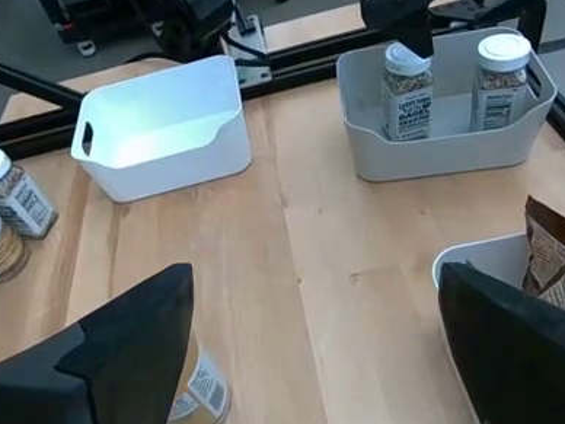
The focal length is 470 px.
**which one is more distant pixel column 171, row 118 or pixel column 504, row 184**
pixel column 171, row 118

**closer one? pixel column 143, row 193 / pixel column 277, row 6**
pixel column 143, row 193

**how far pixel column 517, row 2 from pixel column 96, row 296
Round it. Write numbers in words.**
sixty-two centimetres

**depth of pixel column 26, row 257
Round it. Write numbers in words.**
fifty-three centimetres

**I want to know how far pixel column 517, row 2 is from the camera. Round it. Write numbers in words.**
sixty centimetres

